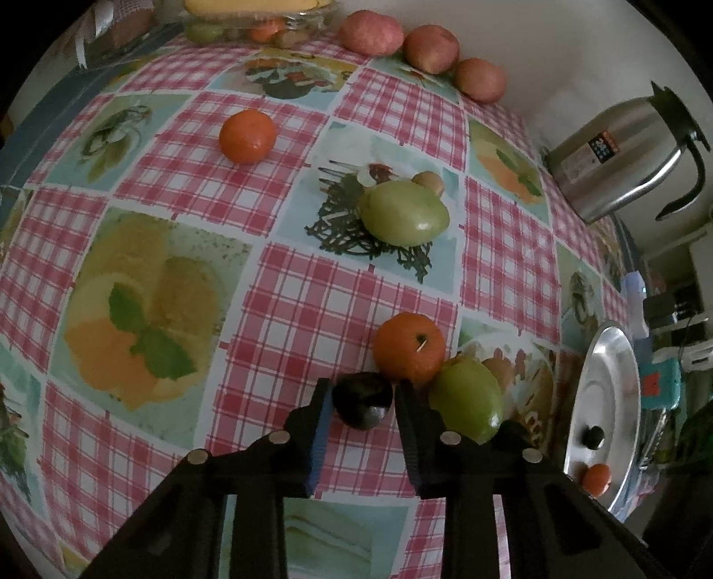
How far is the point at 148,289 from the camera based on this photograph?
0.372 feet

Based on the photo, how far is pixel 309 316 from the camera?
0.139m

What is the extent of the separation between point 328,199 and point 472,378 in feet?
0.428

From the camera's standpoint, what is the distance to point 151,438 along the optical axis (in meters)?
0.097

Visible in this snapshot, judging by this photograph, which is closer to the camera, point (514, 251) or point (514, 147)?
point (514, 251)

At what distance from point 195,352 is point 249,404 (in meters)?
0.037

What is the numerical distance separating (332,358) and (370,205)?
8.1cm

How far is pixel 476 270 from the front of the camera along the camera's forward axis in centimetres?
18.0

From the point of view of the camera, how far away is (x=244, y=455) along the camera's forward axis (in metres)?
0.066

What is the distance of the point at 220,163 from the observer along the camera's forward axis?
5.53 inches

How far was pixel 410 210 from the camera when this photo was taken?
0.134 meters

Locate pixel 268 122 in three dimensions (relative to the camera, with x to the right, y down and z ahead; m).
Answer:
(-0.056, -0.115, 0.128)

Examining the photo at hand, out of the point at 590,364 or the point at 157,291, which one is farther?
the point at 590,364

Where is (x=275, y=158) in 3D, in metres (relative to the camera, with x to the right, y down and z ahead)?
(-0.057, -0.102, 0.153)

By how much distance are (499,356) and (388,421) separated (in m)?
0.091

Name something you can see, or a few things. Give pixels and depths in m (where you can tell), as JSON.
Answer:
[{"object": "small dark plum", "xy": [363, 408], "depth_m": 0.114}, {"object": "checked tablecloth", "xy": [290, 312], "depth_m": 0.136}, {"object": "green fruit", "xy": [466, 401], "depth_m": 0.118}, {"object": "steel kettle", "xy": [624, 156]}]

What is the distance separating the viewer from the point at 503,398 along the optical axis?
0.165 meters
